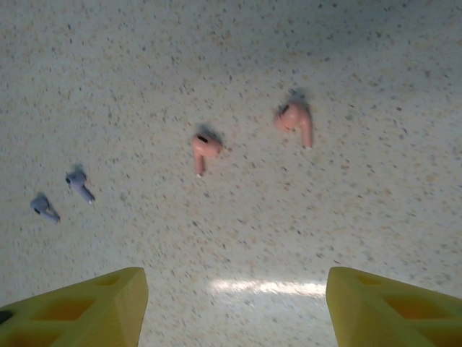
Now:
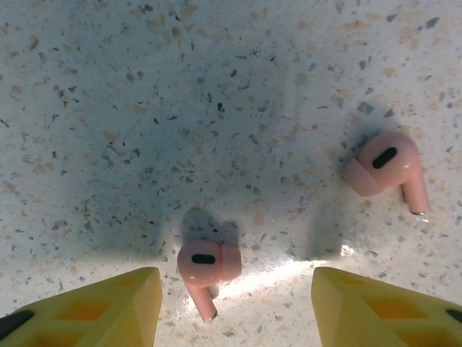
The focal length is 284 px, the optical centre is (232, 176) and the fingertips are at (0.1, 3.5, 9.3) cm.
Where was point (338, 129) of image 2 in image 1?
[278, 98]
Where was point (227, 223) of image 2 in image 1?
[220, 132]
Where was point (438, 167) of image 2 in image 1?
[323, 129]
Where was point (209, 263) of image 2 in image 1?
[205, 142]
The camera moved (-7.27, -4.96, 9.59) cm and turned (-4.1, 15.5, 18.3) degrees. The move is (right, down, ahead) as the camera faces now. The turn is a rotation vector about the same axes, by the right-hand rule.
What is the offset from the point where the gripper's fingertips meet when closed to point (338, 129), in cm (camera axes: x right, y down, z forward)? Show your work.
In image 1: (278, 98)
Lens distortion: small
Corrected for the turn = (278, 98) rotated by (4.1, -15.5, -18.3) degrees = (171, 77)
Parallax in x = 171 − 338 = -167 px
Pixels from centre = 171 − 232 = -61 px
Depth = (focal length × move right − pixels from centre × move ahead) ÷ parallax = (284 × (-7.27) − (-61) × 9.59) ÷ (-167) = (-2064.68 − (-584.99)) ÷ (-167) = -1479.69 ÷ (-167) = 8.9 cm
Right of the camera = (x − centre x) × depth ÷ focal length = (338 − 232) × 8.9 ÷ 284 = 3.3 cm
Down from the camera = (y − centre y) × depth ÷ focal length = (129 − 176) × 8.9 ÷ 284 = -1.5 cm
From the fingertips = (right, down, depth) − fingertips = (3.3, -1.5, 8.9) − (0.1, 3.5, 9.3) = (3.2, -5.0, -0.4) cm
Between the fingers? no
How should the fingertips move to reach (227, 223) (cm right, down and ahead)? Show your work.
In image 1: (220, 132)
Lens distortion: small
Corrected for the turn = (220, 132) rotated by (4.1, -15.5, -18.3) degrees = (123, 127)
Parallax in x = 123 − 227 = -104 px
Pixels from centre = 123 − 232 = -109 px
Depth = (focal length × move right − pixels from centre × move ahead) ÷ parallax = (284 × (-7.27) − (-109) × 9.59) ÷ (-104) = (-2064.68 − (-1045.31)) ÷ (-104) = -1019.37 ÷ (-104) = 9.8 cm
Right of the camera = (x − centre x) × depth ÷ focal length = (227 − 232) × 9.8 ÷ 284 = -0.2 cm
Down from the camera = (y − centre y) × depth ÷ focal length = (223 − 176) × 9.8 ÷ 284 = 1.6 cm
From the fingertips = (right, down, depth) − fingertips = (-0.2, 1.6, 9.8) − (0.1, 3.5, 9.3) = (-0.3, -1.9, 0.5) cm
Between the fingers? maybe
